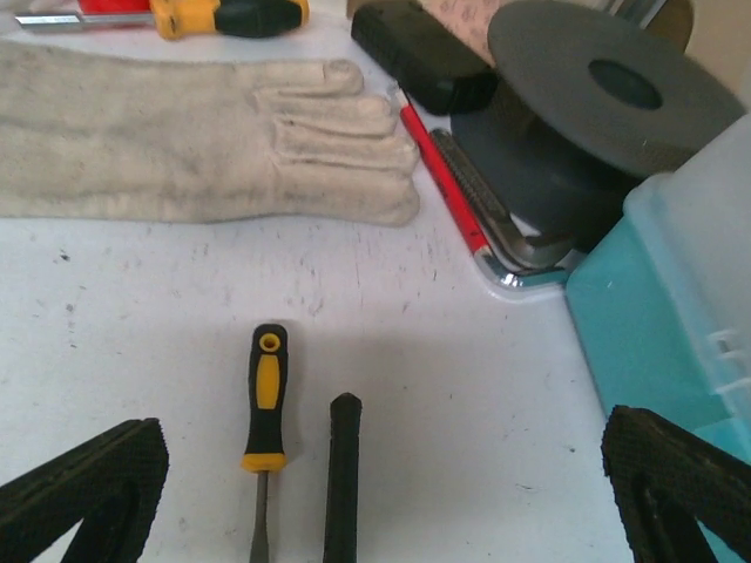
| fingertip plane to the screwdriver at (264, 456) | 5.1 centimetres |
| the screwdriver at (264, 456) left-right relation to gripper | left |
